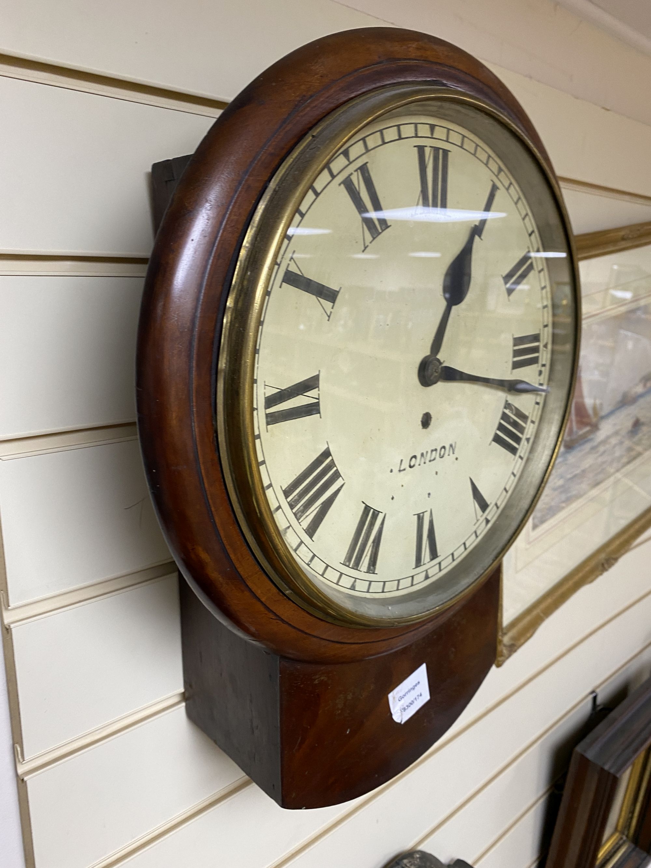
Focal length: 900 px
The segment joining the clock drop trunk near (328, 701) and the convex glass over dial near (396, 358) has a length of 23.6 cm.
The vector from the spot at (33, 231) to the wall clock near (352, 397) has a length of 22.2 cm.
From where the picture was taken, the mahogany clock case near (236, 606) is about 53.1 cm away.
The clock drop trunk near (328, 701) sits 60.9 cm from the camera.
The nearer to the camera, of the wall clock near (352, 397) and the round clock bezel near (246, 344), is the round clock bezel.
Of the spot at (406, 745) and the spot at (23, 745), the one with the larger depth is the spot at (406, 745).
